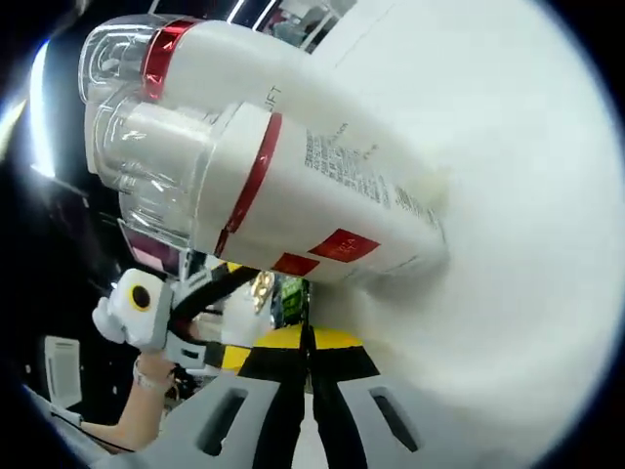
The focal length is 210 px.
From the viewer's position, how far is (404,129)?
0.375 ft

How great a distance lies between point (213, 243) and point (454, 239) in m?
0.096

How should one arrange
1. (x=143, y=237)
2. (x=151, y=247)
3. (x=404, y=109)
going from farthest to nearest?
(x=151, y=247), (x=143, y=237), (x=404, y=109)

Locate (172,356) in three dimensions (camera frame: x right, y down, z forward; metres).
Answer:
(-0.127, 0.112, 0.137)

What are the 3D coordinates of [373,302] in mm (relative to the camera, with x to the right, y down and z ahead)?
(35, 36, 104)

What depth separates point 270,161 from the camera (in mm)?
38

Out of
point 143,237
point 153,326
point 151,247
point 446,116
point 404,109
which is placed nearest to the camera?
point 446,116

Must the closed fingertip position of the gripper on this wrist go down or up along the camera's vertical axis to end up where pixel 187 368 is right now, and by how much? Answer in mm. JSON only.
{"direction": "down", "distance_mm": 61}

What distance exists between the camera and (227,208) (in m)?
0.043

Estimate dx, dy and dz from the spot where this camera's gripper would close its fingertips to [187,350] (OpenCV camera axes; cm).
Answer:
(-12.2, 4.8, 1.5)

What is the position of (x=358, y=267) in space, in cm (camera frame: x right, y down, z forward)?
(1.7, 1.1, 7.1)

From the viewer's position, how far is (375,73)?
0.529 ft

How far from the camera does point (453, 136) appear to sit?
0.080 m

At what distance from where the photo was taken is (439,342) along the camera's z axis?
64mm

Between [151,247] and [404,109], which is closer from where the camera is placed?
[404,109]

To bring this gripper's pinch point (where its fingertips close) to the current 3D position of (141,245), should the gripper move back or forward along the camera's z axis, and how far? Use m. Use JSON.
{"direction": "forward", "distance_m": 0.396}

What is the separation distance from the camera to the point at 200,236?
64mm

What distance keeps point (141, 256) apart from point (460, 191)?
0.899 m

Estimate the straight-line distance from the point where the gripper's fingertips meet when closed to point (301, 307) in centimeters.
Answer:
2.6

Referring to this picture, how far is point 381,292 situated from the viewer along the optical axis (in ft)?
0.333

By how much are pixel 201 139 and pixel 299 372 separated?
8.1 cm

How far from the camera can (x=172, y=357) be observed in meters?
0.137

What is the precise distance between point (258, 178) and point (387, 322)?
0.091m

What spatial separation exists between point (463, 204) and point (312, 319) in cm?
12.6

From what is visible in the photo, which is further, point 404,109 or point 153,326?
point 153,326

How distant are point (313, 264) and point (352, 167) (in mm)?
39

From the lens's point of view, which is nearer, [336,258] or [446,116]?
[336,258]
